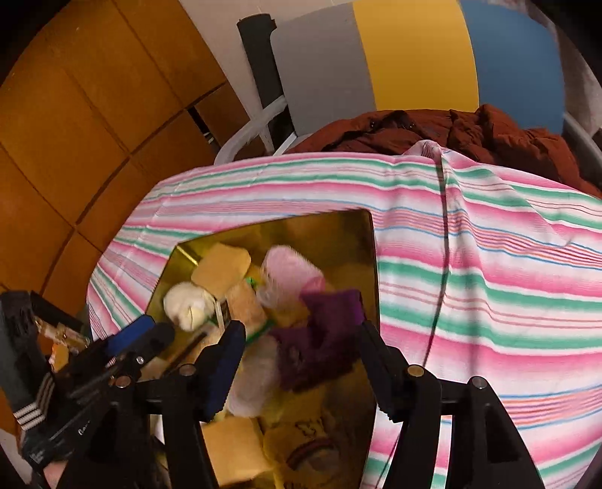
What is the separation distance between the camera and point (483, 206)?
212 millimetres

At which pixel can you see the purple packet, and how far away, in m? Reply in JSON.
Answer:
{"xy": [324, 331], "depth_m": 0.172}

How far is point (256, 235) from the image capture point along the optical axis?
0.876ft

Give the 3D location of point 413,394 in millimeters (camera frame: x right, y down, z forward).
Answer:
(40, 46, 66)

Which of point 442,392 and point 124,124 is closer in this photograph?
point 442,392

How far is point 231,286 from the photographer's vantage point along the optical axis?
0.849 ft

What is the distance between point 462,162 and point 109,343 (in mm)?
466

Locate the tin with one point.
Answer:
(371,263)

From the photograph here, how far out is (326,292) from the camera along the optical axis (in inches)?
7.69

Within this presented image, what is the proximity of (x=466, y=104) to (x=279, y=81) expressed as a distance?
0.76 meters

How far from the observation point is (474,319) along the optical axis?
0.15 m

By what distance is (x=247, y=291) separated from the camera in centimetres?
23.3

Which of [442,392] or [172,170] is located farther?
[172,170]

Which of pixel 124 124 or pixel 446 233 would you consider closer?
pixel 446 233

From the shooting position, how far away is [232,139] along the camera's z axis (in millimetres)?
674

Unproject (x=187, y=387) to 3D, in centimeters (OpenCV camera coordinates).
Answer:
(-3.9, 4.2, 6.4)

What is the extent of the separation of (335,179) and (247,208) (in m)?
0.15

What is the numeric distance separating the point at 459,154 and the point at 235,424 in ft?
1.41

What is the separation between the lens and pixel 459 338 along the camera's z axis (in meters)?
0.16
